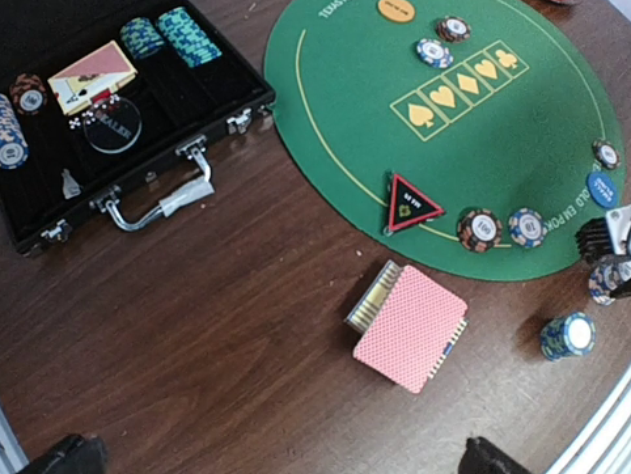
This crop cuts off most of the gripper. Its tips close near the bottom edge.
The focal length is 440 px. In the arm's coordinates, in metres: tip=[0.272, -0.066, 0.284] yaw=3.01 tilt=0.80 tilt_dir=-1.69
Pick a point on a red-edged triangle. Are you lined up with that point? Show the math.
Red-edged triangle: pixel (413, 207)
Where the gripper would land if lowered straight down: (278, 422)
Offset right in the picture ≈ 0.128 m
Offset up in the picture ≈ 0.192 m
Picture right, in the arm's axes = (cos(yaw), sin(yaw)) = (cos(3.01), sin(3.01)) = (-0.991, 0.131)
Picture up, in the arm's axes = (-sin(yaw), cos(yaw)) = (-0.131, -0.991)
Move = offset right * picture right + offset up * picture up = 0.128 * (-0.991, 0.131) + 0.192 * (-0.131, -0.991) = (-0.152, -0.174) m
Goal = tip + move = (0.272, -0.066) + (-0.152, -0.174) = (0.120, -0.240) m
Length of the move = sqrt((-0.152)^2 + (-0.174)^2) = 0.231 m
Lined up (within 0.02 m)? 0.231 >= 0.02, so no
